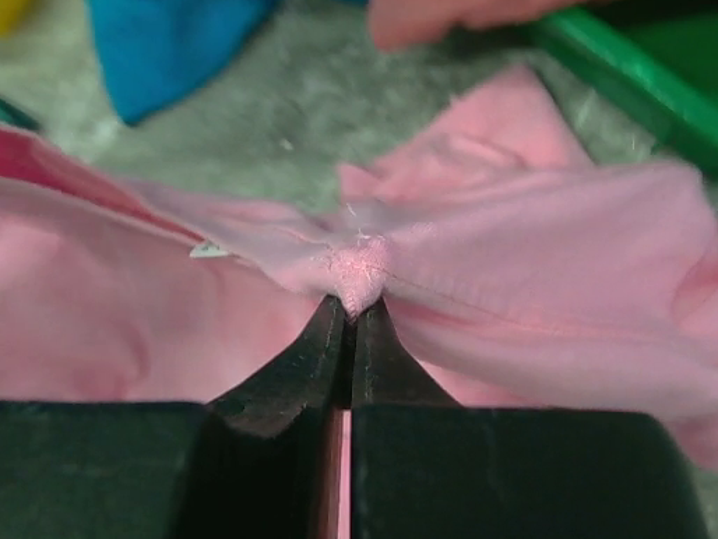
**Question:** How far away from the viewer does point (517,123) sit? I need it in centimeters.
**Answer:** About 26.3 cm

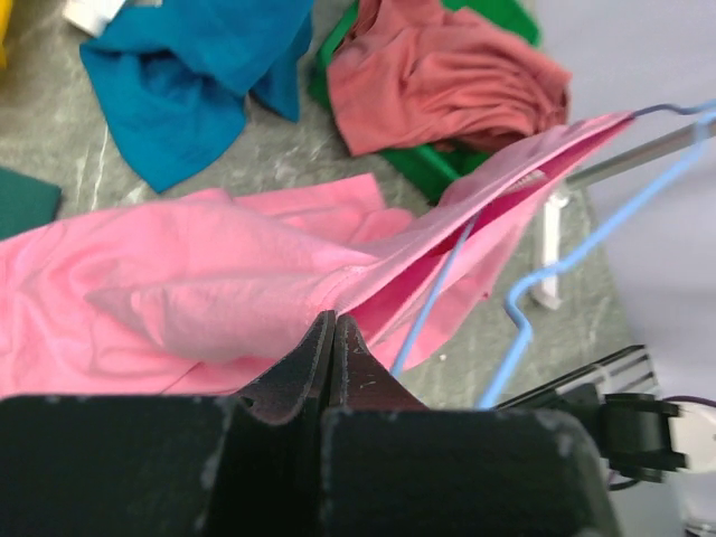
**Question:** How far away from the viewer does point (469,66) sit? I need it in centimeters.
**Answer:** About 44.4 cm

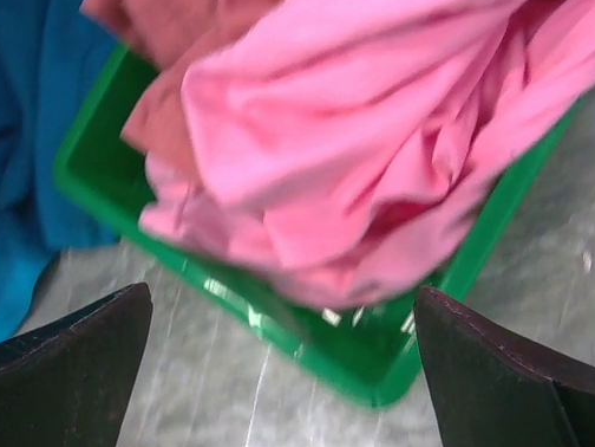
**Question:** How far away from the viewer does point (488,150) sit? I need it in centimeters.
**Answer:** About 20.0 cm

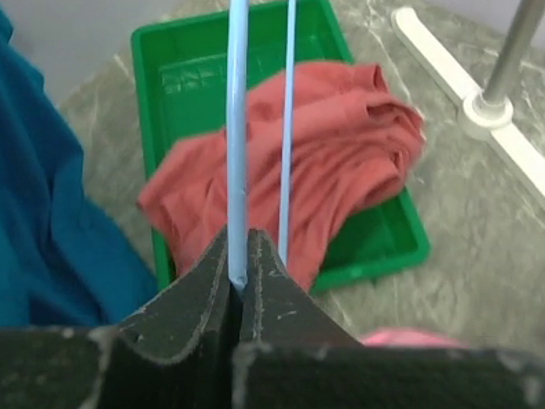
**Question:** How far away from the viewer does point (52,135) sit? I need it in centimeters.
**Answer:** About 52.9 cm

